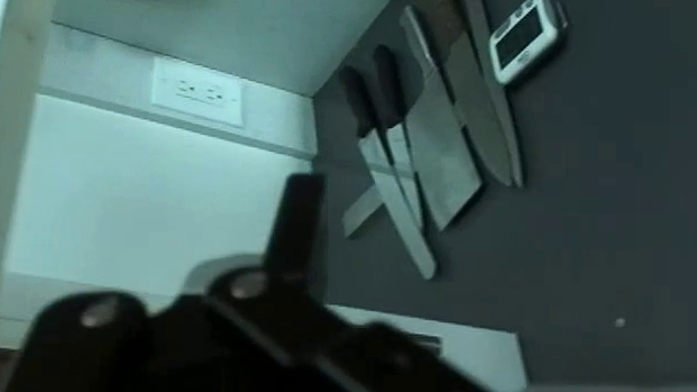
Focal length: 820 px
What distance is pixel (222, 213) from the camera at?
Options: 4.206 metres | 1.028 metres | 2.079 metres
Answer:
1.028 metres
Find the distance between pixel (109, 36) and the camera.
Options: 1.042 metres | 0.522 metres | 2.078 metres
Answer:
1.042 metres
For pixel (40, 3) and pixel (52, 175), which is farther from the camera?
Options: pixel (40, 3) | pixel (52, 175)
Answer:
pixel (52, 175)
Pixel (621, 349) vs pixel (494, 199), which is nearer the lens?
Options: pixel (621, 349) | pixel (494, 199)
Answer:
pixel (621, 349)
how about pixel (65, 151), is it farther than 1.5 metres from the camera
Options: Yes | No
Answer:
No
